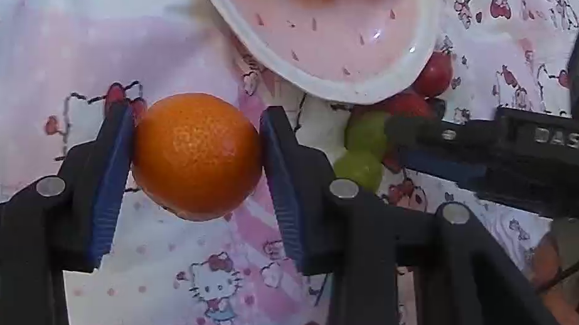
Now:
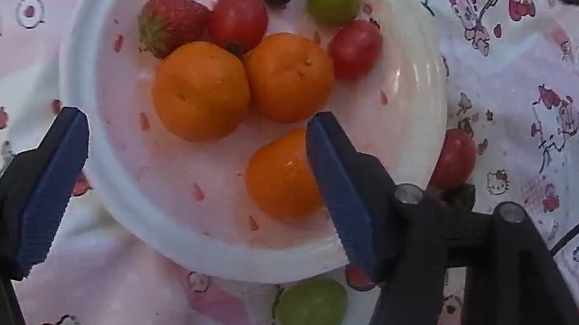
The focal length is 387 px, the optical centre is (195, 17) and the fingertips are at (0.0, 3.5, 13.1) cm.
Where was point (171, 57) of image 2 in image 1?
out of view
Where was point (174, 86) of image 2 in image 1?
out of view
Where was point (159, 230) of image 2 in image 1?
[238, 23]
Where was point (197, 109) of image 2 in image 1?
out of view
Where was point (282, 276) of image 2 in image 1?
[316, 90]
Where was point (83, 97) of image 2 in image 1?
out of view
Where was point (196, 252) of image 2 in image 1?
[259, 49]
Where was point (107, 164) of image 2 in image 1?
out of view
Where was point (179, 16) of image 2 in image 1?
out of view
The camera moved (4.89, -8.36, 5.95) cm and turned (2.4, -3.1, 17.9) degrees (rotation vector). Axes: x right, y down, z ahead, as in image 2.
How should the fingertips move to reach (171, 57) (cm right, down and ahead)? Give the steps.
In image 1: out of view, so can't triangulate
Depth ≈ 16.4 cm
Right of the camera = (x − centre x) × depth / focal length = (171 − 195) × 16.4 / 387 = -1.0 cm
Down from the camera = (y − centre y) × depth / focal length = (57 − 17) × 16.4 / 387 = 1.7 cm
From the fingertips = (right, down, depth) − fingertips = (-1.0, 1.7, 16.4) − (0.0, 3.5, 13.1) = (-1.0, -1.8, 3.3) cm
Between the fingers? no
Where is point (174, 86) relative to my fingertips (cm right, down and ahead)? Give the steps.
In image 1: out of view, so can't triangulate
Depth ≈ 15.9 cm
Right of the camera = (x − centre x) × depth / focal length = (174 − 195) × 15.9 / 387 = -0.9 cm
Down from the camera = (y − centre y) × depth / focal length = (86 − 17) × 15.9 / 387 = 2.8 cm
From the fingertips = (right, down, depth) − fingertips = (-0.9, 2.8, 15.9) − (0.0, 3.5, 13.1) = (-0.9, -0.7, 2.8) cm
Between the fingers? no
